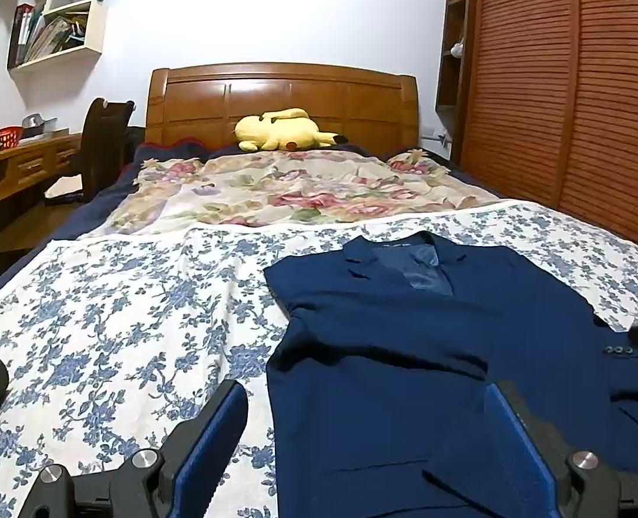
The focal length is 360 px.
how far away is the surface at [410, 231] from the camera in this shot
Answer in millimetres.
735 mm

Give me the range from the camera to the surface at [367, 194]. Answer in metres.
1.124 m

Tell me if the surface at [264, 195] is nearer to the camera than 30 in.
no

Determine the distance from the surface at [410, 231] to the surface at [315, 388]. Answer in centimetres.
50.4 cm

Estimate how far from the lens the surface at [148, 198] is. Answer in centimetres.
100.4 cm

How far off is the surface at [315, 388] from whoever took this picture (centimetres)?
30.1 cm

